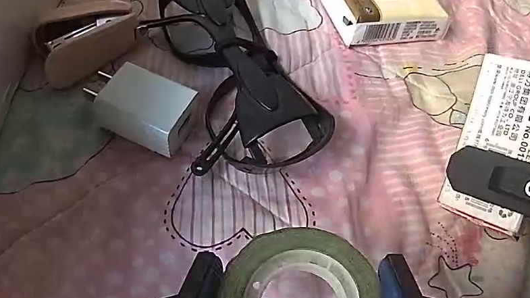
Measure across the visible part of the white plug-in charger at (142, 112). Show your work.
Real size ≈ 3.4 cm
Opposite edges: (129, 141), (160, 75)
Size in pixels = √((160 - 129)² + (141 - 75)²) = 73 px
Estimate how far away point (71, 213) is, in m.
0.160
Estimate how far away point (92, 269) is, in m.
0.150
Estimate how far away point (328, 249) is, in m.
0.125
